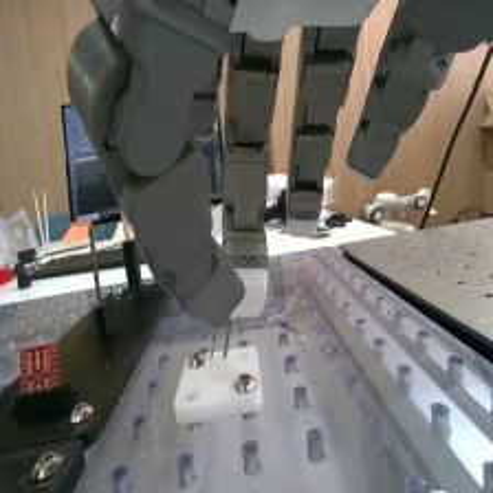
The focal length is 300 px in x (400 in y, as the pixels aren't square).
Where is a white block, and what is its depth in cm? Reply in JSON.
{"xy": [203, 399], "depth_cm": 13.3}
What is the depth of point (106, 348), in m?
0.193
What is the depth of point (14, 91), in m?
2.541
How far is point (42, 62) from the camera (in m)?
2.525
